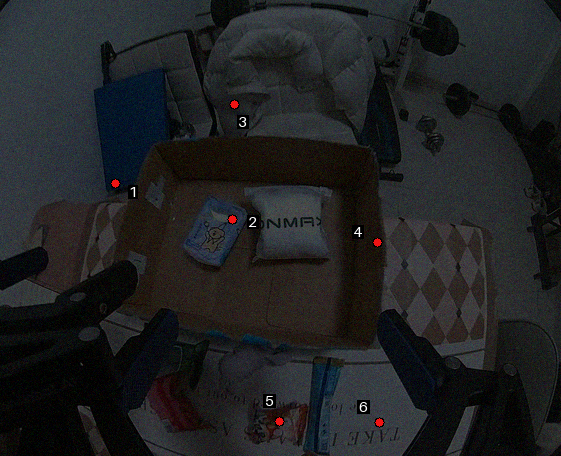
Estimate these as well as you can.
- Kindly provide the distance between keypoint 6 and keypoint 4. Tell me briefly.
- Going straight from keypoint 6 to keypoint 4 covers 0.27 m.
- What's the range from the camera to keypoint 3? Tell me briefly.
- The camera is separated from keypoint 3 by 0.76 m.
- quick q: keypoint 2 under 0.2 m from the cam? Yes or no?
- no
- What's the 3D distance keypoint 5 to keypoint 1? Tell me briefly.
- The direct distance between keypoint 5 and keypoint 1 works out to 0.88 m.
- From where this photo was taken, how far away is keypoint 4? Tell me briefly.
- The distance from the camera to keypoint 4 is 0.25 m.
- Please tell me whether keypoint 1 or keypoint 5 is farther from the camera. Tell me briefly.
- From the camera's viewpoint, the farther of keypoint 1 and keypoint 5 is keypoint 1.
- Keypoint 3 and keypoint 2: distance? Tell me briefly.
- Straight-line distance, keypoint 3 to keypoint 2: 0.61 m.
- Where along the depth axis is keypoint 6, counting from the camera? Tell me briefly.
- Relative to the camera, keypoint 6 sits at a depth of 0.25 m.
